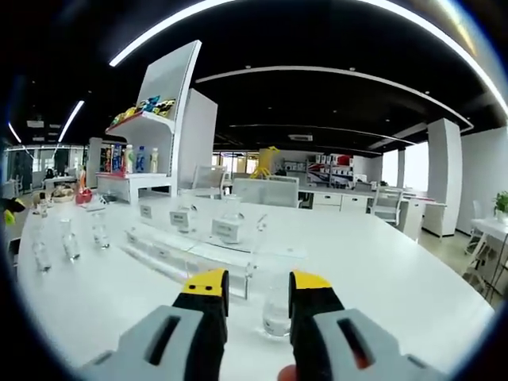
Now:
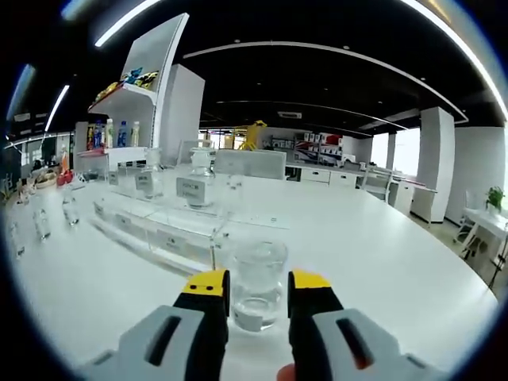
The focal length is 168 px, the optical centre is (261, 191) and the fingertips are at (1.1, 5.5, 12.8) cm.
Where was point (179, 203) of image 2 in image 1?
[215, 240]
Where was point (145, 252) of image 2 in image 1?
[182, 279]
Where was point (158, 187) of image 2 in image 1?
[192, 225]
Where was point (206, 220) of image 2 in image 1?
[240, 255]
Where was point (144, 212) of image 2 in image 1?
[182, 246]
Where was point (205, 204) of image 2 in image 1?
[236, 242]
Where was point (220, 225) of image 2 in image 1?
[252, 259]
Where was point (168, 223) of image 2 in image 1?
[206, 256]
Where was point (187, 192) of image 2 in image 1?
[222, 232]
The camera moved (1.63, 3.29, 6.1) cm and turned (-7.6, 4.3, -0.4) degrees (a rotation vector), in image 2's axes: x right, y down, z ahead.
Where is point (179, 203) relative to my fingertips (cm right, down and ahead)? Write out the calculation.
Match in image 1: (215, 240)
Lens distortion: too large to triangulate
Depth ≈ 23.3 cm
Right of the camera ≈ -12.4 cm
Down from the camera ≈ 1.9 cm
Offset = (right, down, depth) - fingertips = (-12.4, 1.9, 23.3) - (1.1, 5.5, 12.8) = (-13.5, -3.6, 10.5) cm
If I closed now, would that point be between the fingertips? no
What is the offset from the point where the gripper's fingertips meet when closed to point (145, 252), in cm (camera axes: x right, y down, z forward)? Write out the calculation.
Match in image 1: (182, 279)
Lens distortion: too large to triangulate
Depth ≈ 20.2 cm
Right of the camera ≈ -17.9 cm
Down from the camera ≈ 9.6 cm
Offset = (right, down, depth) - fingertips = (-17.9, 9.6, 20.2) - (1.1, 5.5, 12.8) = (-19.0, 4.1, 7.4) cm
If I closed now, would that point be between the fingertips? no
